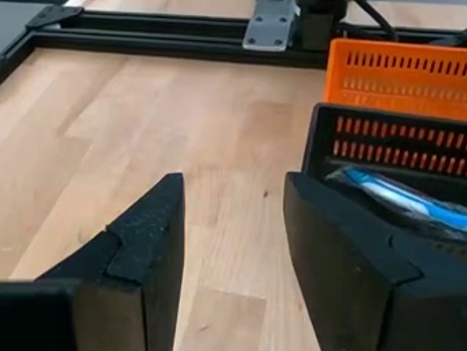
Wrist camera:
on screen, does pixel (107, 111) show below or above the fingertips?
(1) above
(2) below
(1) above
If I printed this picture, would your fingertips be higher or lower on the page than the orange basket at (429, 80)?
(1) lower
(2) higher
(1) lower
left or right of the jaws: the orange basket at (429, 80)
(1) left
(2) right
(2) right
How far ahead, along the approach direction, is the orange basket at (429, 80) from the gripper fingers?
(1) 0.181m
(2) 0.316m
(2) 0.316m
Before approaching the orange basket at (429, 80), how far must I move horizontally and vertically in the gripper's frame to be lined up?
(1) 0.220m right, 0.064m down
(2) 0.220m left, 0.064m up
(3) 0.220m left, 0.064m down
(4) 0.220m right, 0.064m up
(1) 0.220m right, 0.064m down
